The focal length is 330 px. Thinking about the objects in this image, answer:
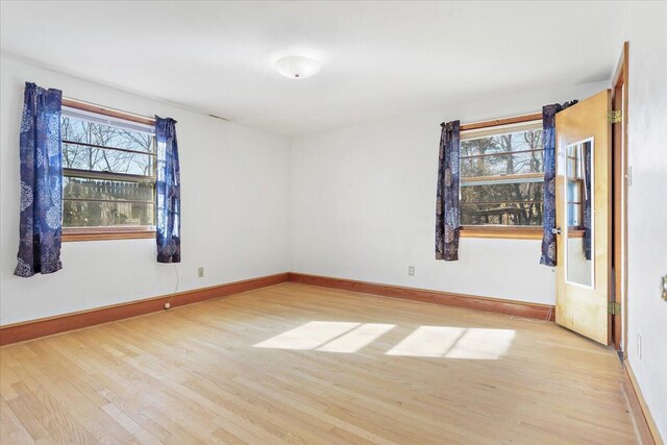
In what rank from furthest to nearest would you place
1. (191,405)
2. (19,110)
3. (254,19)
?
(19,110), (254,19), (191,405)

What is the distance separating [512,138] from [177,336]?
407 cm

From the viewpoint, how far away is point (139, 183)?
12.3 feet

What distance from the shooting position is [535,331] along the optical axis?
3141 millimetres

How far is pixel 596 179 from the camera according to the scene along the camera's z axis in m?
2.90

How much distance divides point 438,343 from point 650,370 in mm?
1461

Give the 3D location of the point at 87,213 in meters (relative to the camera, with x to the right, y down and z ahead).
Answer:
(-2.48, -0.09, 3.35)

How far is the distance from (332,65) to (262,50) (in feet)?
2.03

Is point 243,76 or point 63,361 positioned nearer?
point 63,361

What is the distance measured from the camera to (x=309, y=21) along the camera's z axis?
7.50ft

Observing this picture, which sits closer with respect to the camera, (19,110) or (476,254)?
(19,110)

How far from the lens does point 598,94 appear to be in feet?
9.36

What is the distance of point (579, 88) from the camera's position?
11.1ft

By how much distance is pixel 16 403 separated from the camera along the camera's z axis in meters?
1.93

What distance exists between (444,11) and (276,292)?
12.8 feet

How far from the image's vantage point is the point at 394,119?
455 centimetres

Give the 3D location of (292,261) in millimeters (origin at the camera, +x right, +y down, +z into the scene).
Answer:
(-702, 658, 5676)

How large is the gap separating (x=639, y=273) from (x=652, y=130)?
0.78 m

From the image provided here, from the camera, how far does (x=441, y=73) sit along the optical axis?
122 inches

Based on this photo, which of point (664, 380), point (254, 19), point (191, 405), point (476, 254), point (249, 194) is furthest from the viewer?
point (249, 194)

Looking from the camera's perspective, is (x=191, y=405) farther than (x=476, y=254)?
No

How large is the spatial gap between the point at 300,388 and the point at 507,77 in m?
3.28

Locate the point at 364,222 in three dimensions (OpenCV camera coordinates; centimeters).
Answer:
(45, 0, 487)
